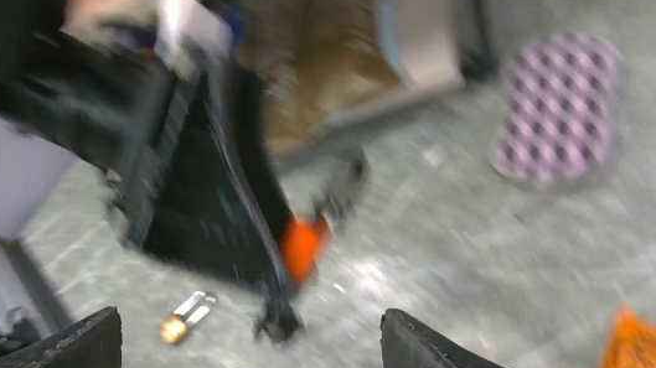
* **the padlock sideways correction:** 7.8 cm to the left.
